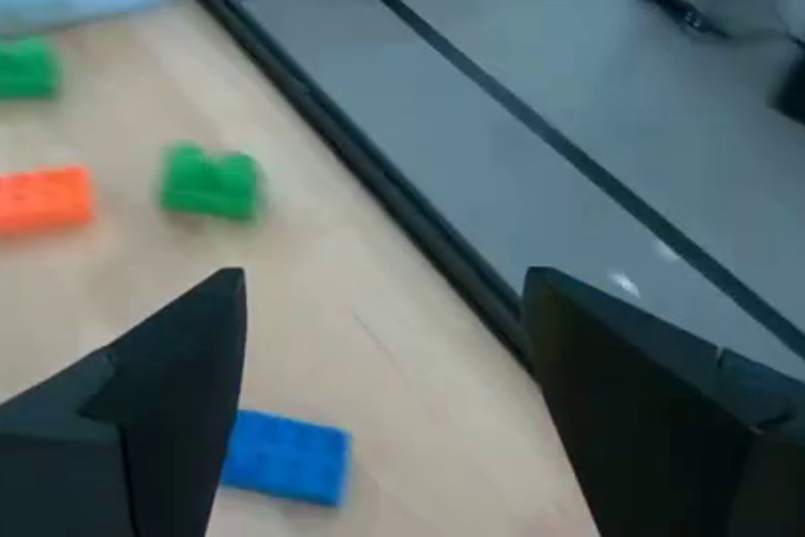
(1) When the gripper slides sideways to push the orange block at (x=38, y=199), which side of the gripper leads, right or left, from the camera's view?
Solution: left
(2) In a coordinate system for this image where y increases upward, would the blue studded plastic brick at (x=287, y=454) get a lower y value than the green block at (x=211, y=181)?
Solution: yes
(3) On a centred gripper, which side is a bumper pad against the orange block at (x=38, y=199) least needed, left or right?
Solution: right
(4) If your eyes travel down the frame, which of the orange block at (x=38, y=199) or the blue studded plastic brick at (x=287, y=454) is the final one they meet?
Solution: the blue studded plastic brick
